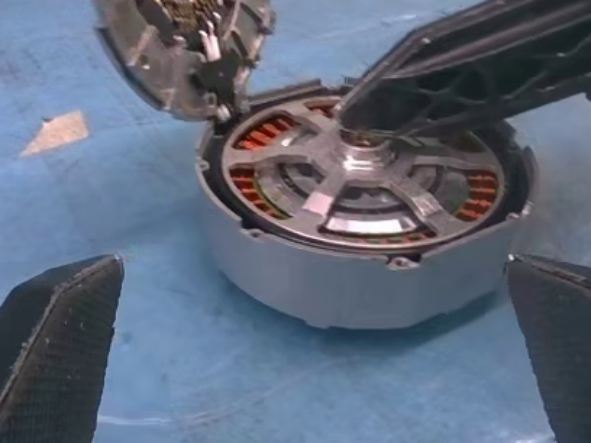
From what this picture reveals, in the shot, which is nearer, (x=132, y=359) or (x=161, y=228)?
(x=132, y=359)

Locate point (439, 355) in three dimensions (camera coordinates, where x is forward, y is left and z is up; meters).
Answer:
(0.147, -0.036, -0.034)

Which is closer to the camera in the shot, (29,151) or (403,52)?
(403,52)

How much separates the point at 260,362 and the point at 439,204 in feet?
0.200

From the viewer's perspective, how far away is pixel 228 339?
0.492 ft

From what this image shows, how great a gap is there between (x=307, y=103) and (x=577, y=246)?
0.093 metres

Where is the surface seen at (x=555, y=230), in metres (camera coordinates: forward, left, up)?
(0.185, -0.080, -0.003)

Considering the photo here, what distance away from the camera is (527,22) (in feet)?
0.478

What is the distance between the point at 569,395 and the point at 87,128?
20.7 cm

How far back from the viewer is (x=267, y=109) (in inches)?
7.22

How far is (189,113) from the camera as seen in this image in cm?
16.6

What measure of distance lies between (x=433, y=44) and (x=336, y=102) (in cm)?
4.4

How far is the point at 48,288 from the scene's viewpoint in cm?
7.8

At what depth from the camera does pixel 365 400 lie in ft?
0.446

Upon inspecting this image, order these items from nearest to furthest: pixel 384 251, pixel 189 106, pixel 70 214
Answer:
pixel 384 251 → pixel 189 106 → pixel 70 214

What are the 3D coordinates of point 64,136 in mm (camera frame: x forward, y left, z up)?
(231, 95, 35)

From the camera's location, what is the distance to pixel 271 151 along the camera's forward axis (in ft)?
0.545

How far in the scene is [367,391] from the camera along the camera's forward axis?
5.43 inches

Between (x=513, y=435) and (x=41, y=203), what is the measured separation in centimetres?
16.1

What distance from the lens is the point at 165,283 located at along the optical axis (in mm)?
166

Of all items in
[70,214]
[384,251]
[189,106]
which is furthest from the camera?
[70,214]

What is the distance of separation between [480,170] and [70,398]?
12.3cm

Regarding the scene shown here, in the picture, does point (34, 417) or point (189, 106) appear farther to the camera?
point (189, 106)
